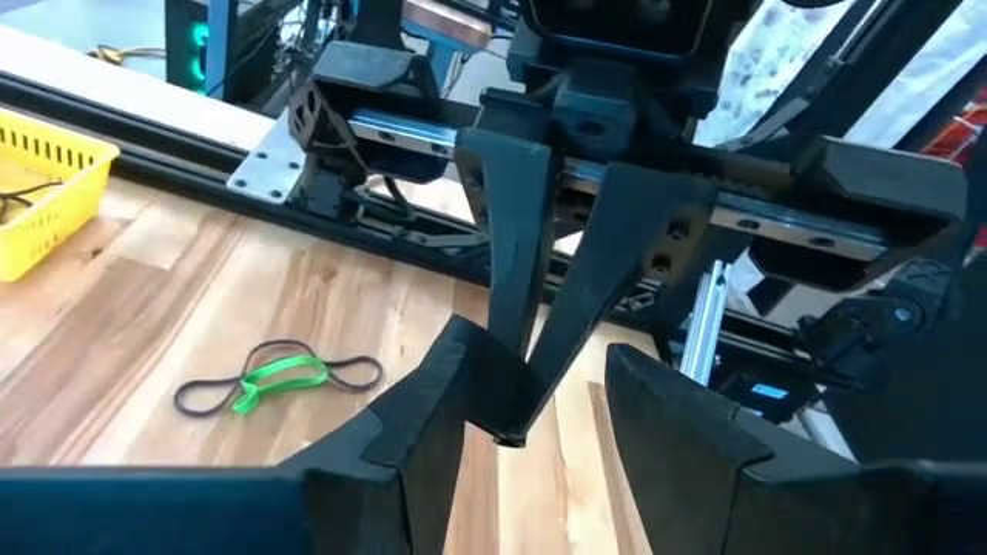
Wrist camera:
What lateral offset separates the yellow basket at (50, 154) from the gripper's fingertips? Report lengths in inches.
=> It's 13.3 inches left.
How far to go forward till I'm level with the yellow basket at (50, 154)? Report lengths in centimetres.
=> Still 27.4 centimetres.
